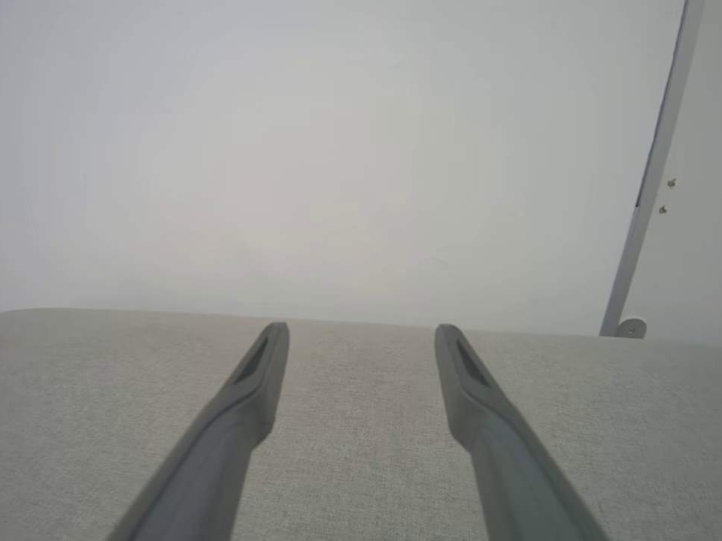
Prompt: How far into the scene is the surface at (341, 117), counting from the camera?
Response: 45.3 cm.

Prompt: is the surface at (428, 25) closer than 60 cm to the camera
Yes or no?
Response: Yes.

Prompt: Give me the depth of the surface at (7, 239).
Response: 59.3 cm.

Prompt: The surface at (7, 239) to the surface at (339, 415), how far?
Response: 67.0 cm.

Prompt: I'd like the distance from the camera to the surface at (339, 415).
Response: 29.3 cm.

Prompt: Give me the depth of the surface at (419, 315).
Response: 54.9 cm.

